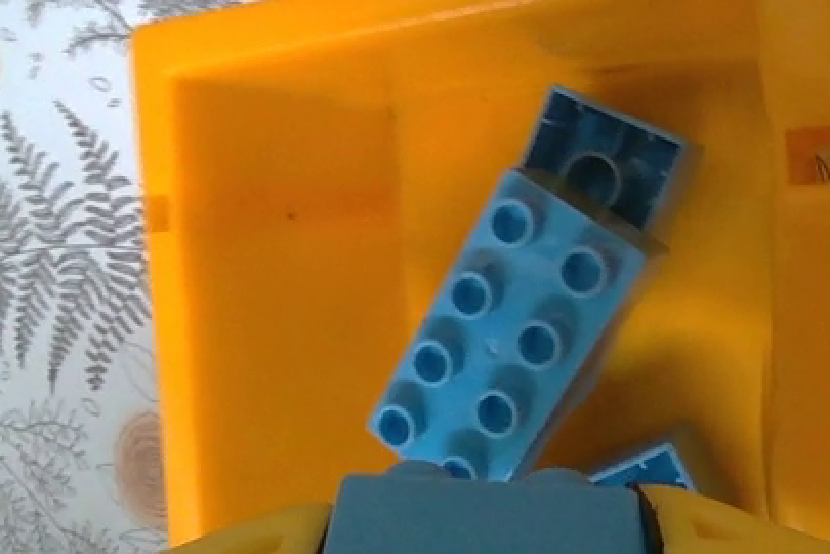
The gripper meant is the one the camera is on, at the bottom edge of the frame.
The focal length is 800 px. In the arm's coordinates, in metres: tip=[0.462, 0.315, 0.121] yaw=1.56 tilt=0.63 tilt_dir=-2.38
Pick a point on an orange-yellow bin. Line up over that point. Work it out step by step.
Orange-yellow bin: at (259, 87)
Spot straight below the gripper: (479, 534)
Offset right in the image ≈ -0.066 m
Offset up in the image ≈ 0.064 m
Image right, in the arm's axes = (cos(yaw), sin(yaw)) = (cos(1.56), sin(1.56)) = (0.011, 1.000)
Image up, in the arm's axes = (-sin(yaw), cos(yaw)) = (-1.000, 0.011)
Move = offset right × image right + offset up × image up = -0.066 × (0.011, 1.000) + 0.064 × (-1.000, 0.011) = (-0.065, -0.065) m
Target = tip + move = (0.462, 0.315) + (-0.065, -0.065) = (0.397, 0.250) m
Distance to move = √((-0.065)² + (-0.065)²) = 0.092 m
Lined up before moving (within 0.02 m)? 0.092 ≥ 0.02, so no
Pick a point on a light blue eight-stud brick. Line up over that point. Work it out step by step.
Light blue eight-stud brick: at (515, 343)
Spot straight below the gripper: (479, 534)
Offset right in the image ≈ -0.019 m (as if seen from straight overhead; perspective puts the point's pixel right of the landing spot)
Offset up in the image ≈ 0.014 m
Image right, in the arm's axes = (cos(yaw), sin(yaw)) = (cos(1.56), sin(1.56)) = (0.011, 1.000)
Image up, in the arm's axes = (-sin(yaw), cos(yaw)) = (-1.000, 0.011)
Move = offset right × image right + offset up × image up = -0.019 × (0.011, 1.000) + 0.014 × (-1.000, 0.011) = (-0.014, -0.019) m
Target = tip + move = (0.462, 0.315) + (-0.014, -0.019) = (0.448, 0.296) m
Distance to move = √((-0.014)² + (-0.019)²) = 0.024 m
Lined up before moving (within 0.02 m)? 0.024 ≥ 0.02, so no
